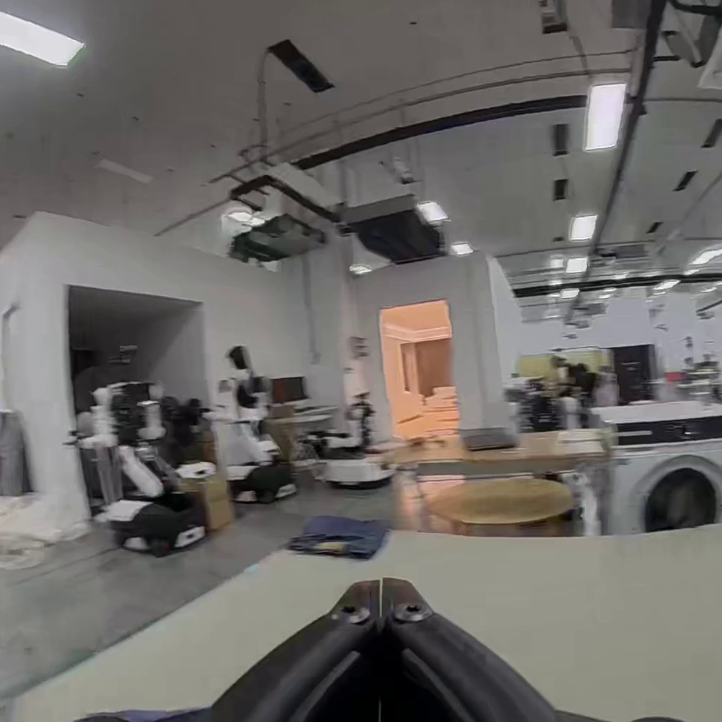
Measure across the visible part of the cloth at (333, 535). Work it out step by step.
True span: about 25.5 cm
Edge pixels: (301, 532), (384, 541)
Span in pixels = sqrt((384 - 301)^2 + (541 - 532)^2) = 83 px
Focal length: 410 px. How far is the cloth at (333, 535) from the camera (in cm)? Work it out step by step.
Depth = focal length * true span / span in pixels = 410 * 25.5 / 83 = 126.0 cm
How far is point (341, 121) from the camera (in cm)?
534.0
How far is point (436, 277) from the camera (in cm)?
659.2
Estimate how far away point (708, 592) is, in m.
0.605
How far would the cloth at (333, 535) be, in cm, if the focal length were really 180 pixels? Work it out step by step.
Depth = focal length * true span / span in pixels = 180 * 25.5 / 83 = 55.3 cm
